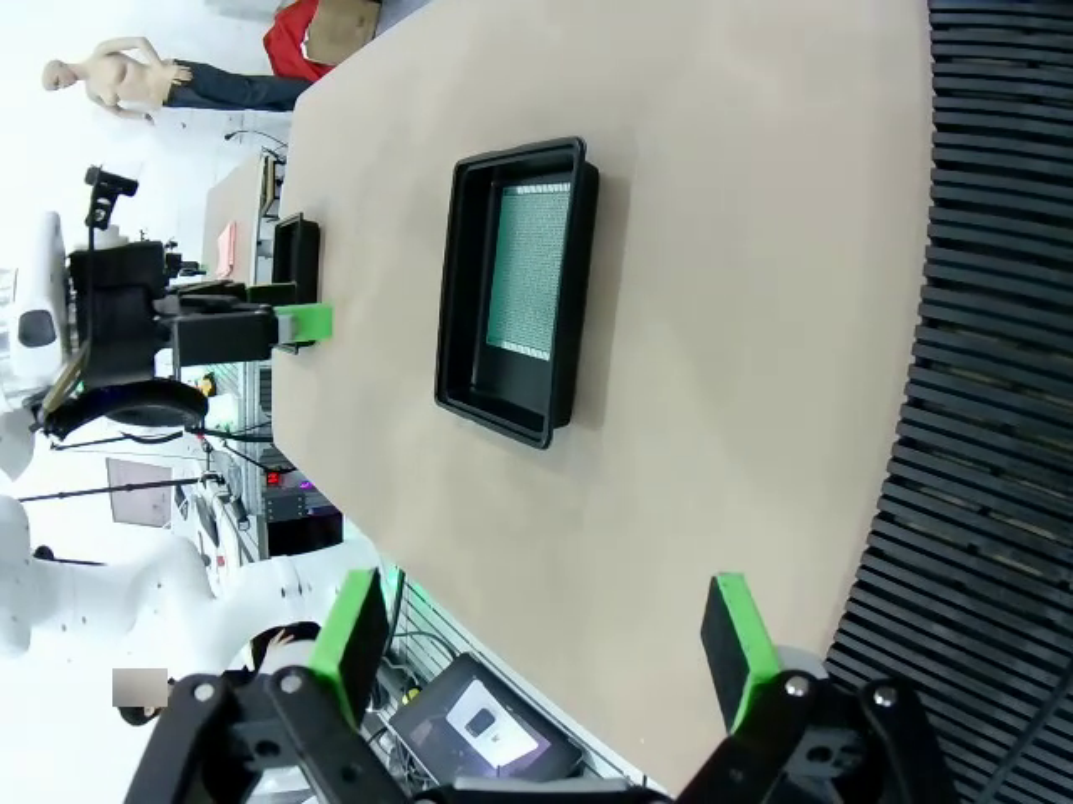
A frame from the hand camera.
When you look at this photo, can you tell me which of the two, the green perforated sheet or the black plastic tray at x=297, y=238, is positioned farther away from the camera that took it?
black plastic tray
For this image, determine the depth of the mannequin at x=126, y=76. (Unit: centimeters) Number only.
209.1
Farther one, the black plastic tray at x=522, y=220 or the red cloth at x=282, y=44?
red cloth
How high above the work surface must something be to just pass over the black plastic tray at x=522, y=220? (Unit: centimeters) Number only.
3.1
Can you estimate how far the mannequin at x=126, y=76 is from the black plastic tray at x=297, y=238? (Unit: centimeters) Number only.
260.8
